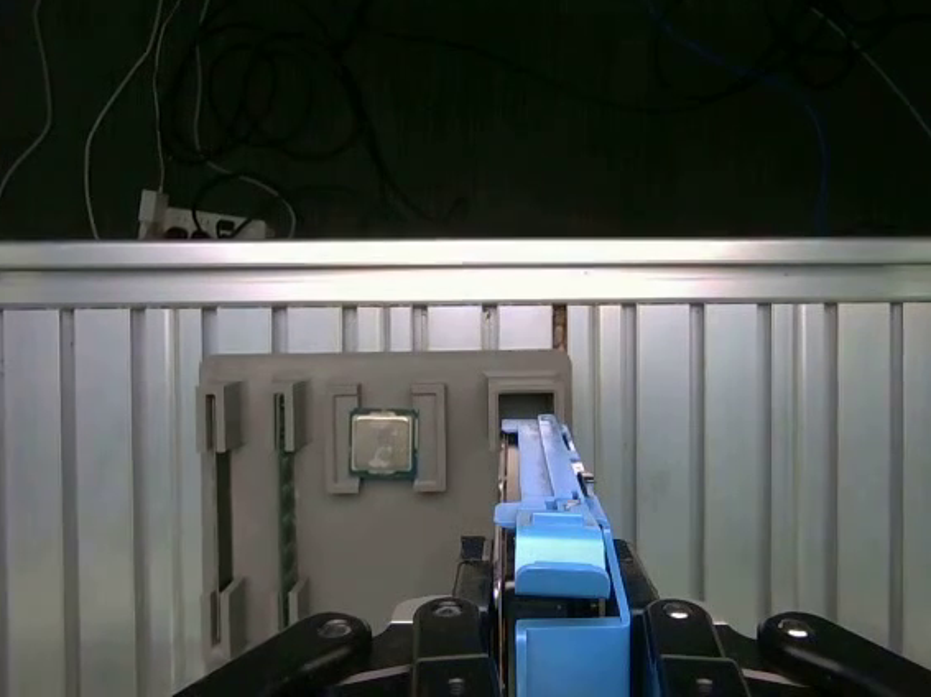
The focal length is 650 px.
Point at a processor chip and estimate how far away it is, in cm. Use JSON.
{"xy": [384, 443], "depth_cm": 34.9}
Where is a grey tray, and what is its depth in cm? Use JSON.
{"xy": [459, 385], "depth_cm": 36.2}
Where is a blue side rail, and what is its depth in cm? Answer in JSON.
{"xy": [563, 558], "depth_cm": 12.3}
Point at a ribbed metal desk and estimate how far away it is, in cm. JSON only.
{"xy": [811, 451], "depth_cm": 37.9}
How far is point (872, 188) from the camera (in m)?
1.222
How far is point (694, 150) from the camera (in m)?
1.211
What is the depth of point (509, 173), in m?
1.202
